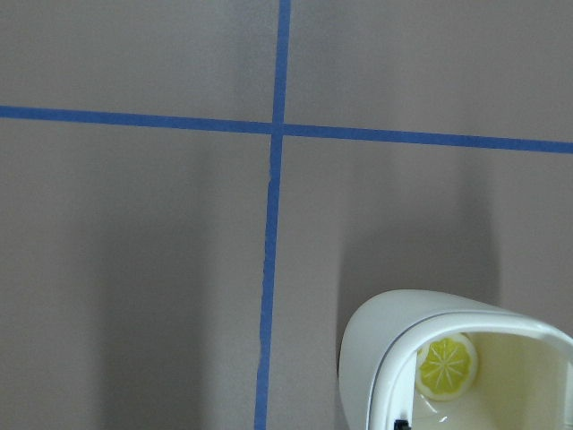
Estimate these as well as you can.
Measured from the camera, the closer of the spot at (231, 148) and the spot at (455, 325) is the spot at (455, 325).
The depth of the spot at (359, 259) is 36 cm.
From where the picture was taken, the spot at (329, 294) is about 36 cm away.
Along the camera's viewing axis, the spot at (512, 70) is 37 cm out.
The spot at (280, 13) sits 36 cm from the camera.
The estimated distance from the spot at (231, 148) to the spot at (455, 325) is 23 cm.
